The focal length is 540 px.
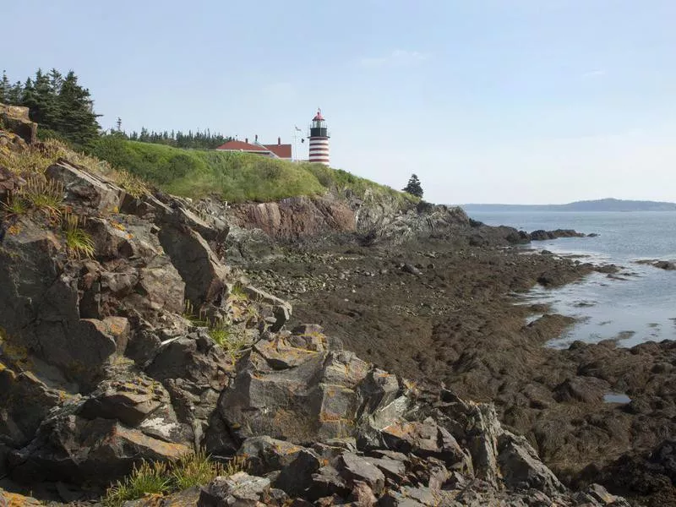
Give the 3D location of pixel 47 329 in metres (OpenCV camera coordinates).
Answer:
(-5.39, 1.40, 10.09)

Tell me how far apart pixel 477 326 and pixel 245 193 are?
93.0ft

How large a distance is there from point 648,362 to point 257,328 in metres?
16.1

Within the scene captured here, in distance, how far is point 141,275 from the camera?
1146cm

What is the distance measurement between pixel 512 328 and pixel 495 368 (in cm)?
663

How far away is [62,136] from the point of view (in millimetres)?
32094

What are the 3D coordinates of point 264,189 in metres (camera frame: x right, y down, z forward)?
(-6.79, -5.86, 49.97)

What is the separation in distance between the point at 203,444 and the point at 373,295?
21919mm

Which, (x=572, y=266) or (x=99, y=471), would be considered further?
(x=572, y=266)

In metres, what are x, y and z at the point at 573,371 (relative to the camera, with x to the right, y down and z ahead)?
(8.86, 4.44, 20.47)

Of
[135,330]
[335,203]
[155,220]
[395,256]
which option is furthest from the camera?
[335,203]

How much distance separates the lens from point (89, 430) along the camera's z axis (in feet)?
29.6

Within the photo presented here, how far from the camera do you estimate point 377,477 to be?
299 inches

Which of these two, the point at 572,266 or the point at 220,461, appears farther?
the point at 572,266

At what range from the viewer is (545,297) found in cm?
3503

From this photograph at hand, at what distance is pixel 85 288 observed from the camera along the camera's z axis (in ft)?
34.2

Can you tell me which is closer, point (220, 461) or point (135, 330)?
point (220, 461)

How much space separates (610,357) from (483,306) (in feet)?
31.4

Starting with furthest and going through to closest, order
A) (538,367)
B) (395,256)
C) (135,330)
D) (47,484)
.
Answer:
(395,256)
(538,367)
(135,330)
(47,484)

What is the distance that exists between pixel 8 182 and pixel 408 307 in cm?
2167

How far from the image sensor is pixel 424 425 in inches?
384

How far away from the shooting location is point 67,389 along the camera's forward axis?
32.5 ft

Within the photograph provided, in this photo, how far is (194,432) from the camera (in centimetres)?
947
